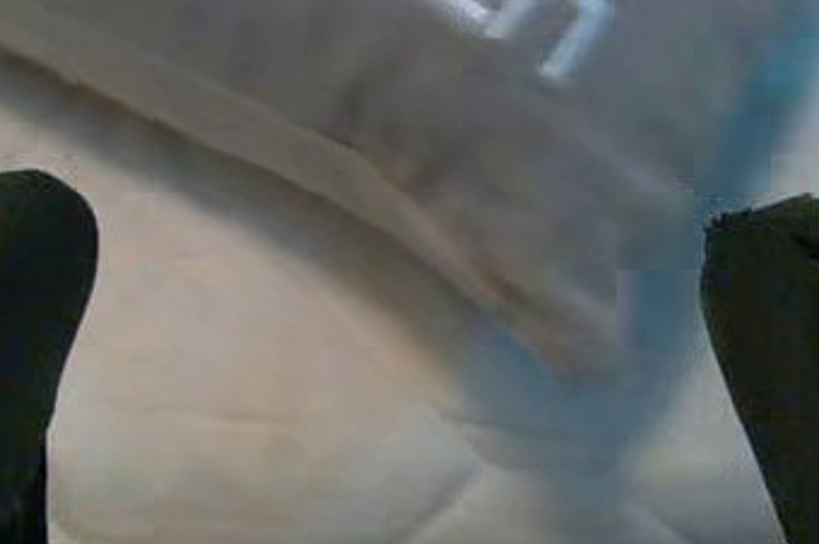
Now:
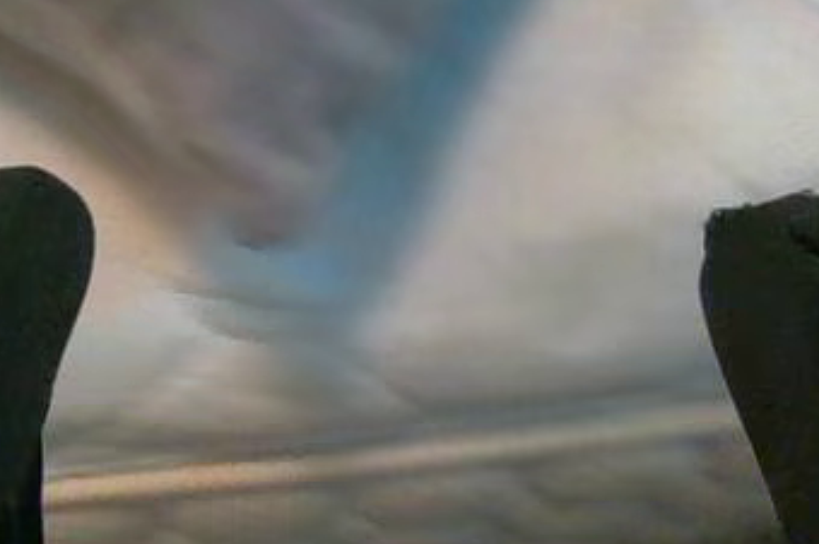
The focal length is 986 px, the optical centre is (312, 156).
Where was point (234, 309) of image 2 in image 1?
[504, 442]
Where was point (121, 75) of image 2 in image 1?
[425, 221]
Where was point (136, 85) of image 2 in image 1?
[441, 229]
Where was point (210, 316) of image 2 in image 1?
[481, 449]
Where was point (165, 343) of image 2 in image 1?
[437, 475]
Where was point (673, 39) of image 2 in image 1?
out of view
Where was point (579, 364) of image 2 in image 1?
out of view
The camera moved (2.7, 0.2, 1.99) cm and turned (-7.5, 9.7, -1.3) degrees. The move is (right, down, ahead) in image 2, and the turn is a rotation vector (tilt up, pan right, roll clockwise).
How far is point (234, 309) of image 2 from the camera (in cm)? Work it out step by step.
Match in image 1: (504, 442)
Lens distortion: small
With the camera's turn undone = (504, 442) rotated by (7.5, -9.7, 1.3) degrees = (327, 305)
Disparity in x = 327 − 234 = 93 px
Pixels from centre = 327 − 312 = 15 px
Depth = (focal length × move right − pixels from centre × move ahead) / disparity = (986 × 2.7 − 15 × 1.99) / 93 = (2662.2 − 29.85) / 93 = 2632.35 / 93 = 28.3 cm
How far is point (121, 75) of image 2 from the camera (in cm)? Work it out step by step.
Match in image 1: (425, 221)
Lens distortion: small
With the camera's turn undone = (425, 221) rotated by (7.5, -9.7, 1.3) degrees = (257, 92)
Disparity in x = 257 − 121 = 136 px
Pixels from centre = 257 − 312 = -55 px
Depth = (focal length × move right − pixels from centre × move ahead) / disparity = (986 × 2.7 − (-55) × 1.99) / 136 = (2662.2 − (-109.45)) / 136 = 2771.65 / 136 = 20.4 cm
